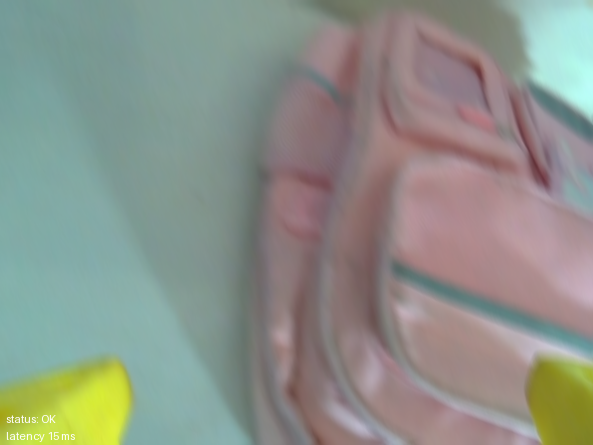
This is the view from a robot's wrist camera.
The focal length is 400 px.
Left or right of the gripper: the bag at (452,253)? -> Right
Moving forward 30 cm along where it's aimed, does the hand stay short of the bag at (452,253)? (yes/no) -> No
